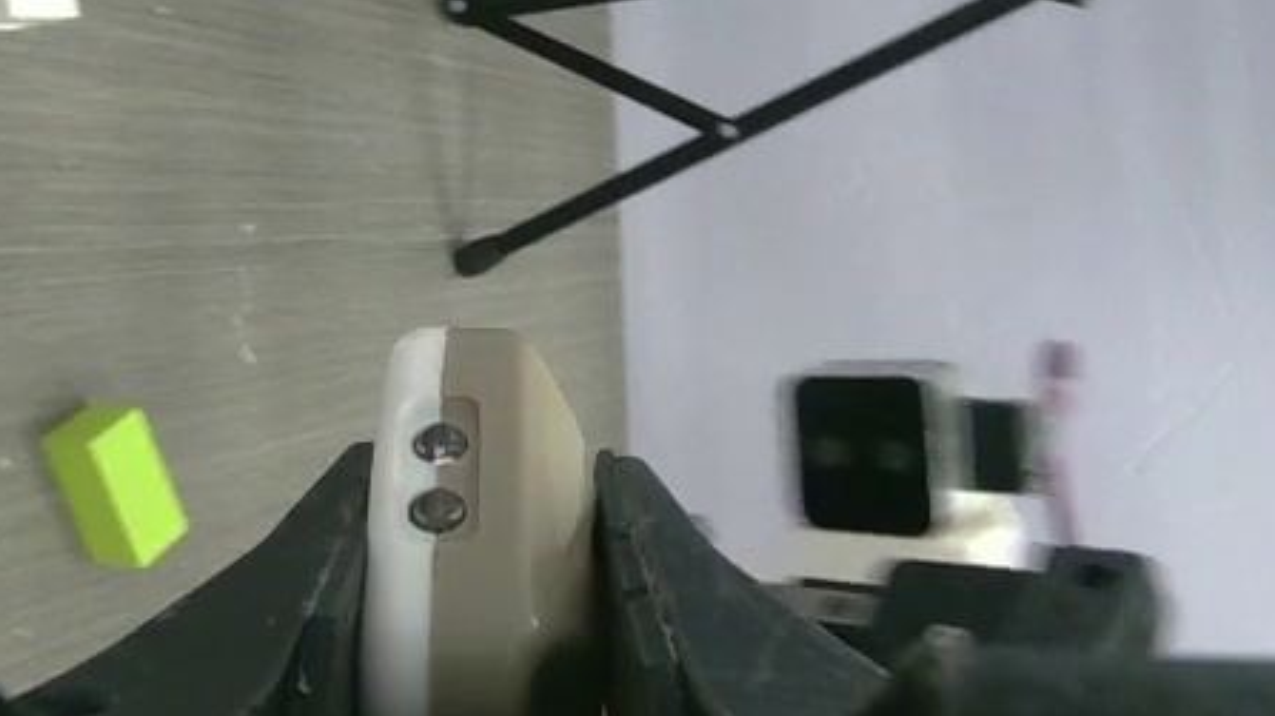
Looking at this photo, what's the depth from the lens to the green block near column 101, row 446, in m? 0.400 m.
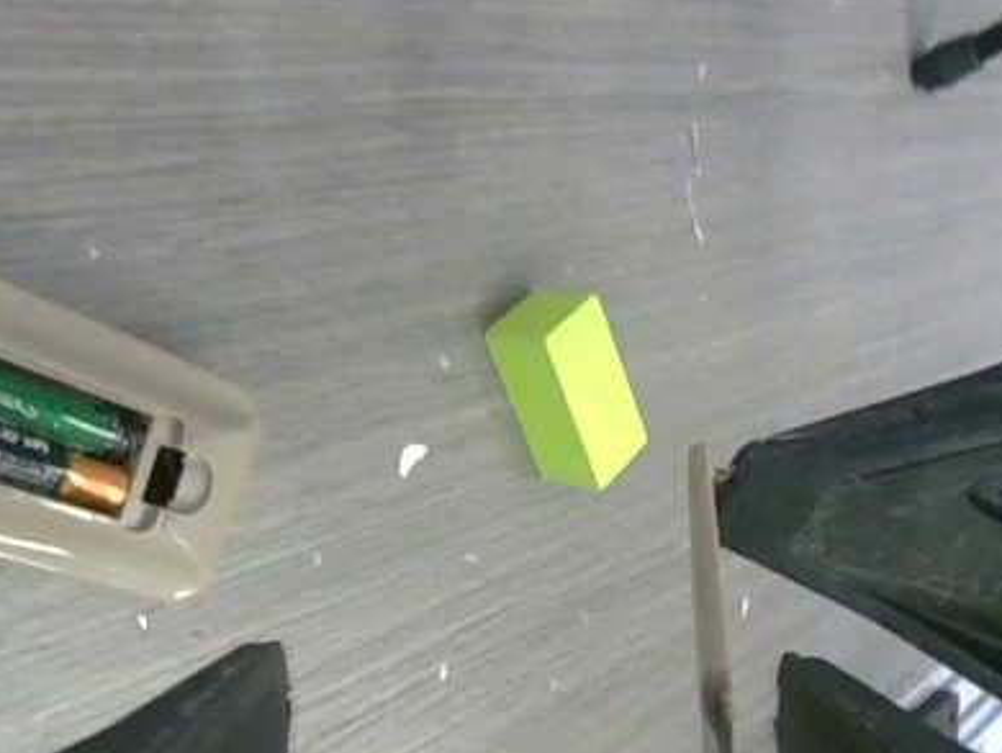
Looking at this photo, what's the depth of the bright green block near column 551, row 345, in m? 0.293 m.
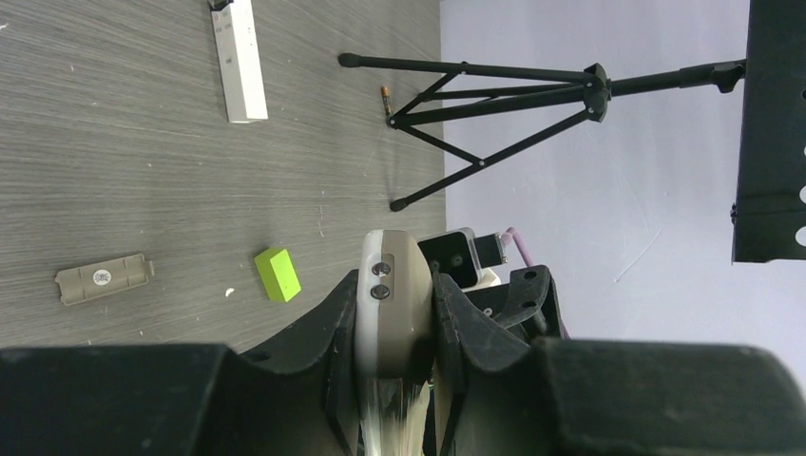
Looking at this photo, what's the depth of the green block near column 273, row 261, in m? 0.402 m.
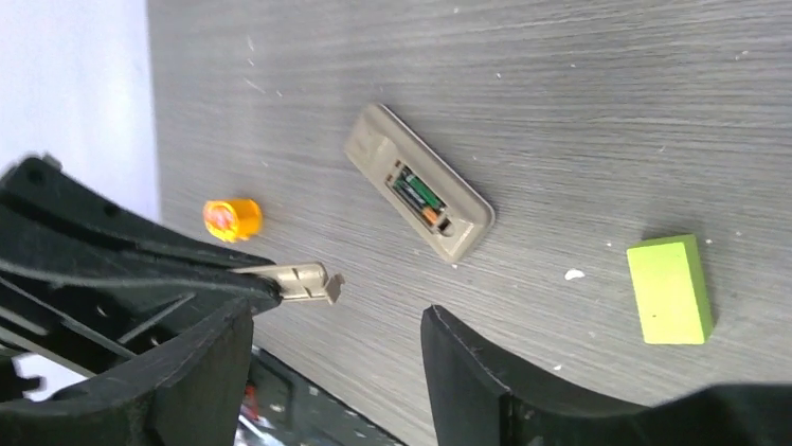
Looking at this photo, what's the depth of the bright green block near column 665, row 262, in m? 0.219 m.
